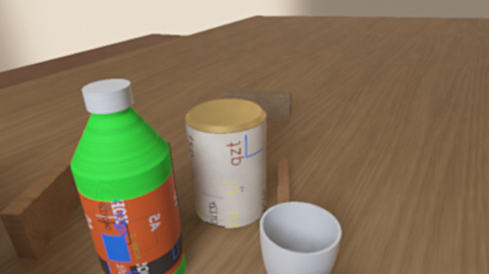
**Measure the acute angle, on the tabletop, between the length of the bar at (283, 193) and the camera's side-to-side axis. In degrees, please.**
85

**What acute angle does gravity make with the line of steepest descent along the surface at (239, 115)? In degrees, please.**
90

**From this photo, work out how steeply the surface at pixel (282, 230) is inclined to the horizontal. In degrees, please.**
83

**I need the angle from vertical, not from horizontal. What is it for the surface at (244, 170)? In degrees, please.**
0

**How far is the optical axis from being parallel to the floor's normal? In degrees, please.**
64

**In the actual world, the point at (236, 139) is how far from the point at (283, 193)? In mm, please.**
106

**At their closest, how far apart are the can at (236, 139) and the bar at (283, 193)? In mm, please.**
12

